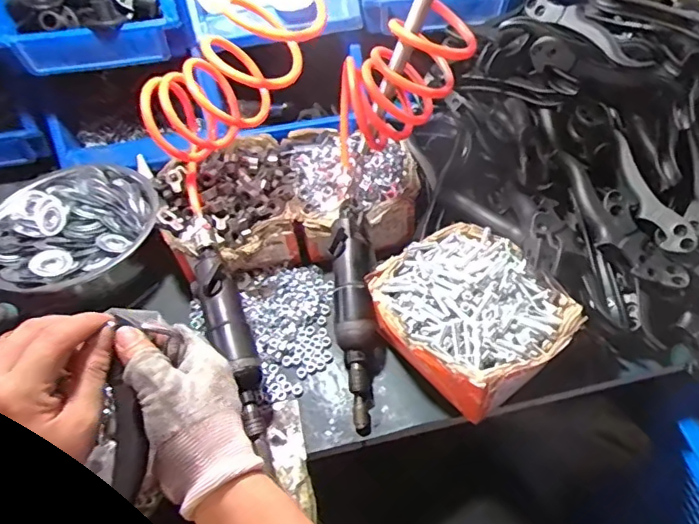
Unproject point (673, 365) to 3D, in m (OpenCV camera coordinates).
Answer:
(0.329, 0.105, 0.508)

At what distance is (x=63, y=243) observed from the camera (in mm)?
563

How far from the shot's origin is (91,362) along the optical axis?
1.185 feet

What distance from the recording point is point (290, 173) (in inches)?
24.01

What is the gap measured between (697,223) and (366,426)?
0.388 metres

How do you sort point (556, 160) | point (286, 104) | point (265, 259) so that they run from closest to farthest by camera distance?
point (556, 160)
point (265, 259)
point (286, 104)

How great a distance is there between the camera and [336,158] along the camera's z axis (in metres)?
0.616

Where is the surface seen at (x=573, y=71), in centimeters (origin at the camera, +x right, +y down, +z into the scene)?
(24.4, -20.7, 55.3)

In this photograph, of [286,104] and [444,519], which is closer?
[444,519]

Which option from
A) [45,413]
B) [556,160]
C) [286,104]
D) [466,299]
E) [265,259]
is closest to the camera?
[45,413]

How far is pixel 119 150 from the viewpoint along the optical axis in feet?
2.309

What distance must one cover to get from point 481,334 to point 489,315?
0.068 feet

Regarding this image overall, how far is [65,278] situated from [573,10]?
0.589 m

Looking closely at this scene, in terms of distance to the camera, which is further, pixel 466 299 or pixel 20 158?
pixel 20 158

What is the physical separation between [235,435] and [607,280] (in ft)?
1.269

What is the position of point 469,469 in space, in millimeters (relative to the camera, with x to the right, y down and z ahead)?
(130, 223, 557)

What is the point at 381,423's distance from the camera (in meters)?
0.489

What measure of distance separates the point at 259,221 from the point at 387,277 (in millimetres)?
159

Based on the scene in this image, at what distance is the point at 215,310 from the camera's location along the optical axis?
1.633 feet

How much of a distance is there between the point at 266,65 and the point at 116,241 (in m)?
0.266

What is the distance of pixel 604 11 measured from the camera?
61.0cm

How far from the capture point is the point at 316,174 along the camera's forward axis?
0.604 meters
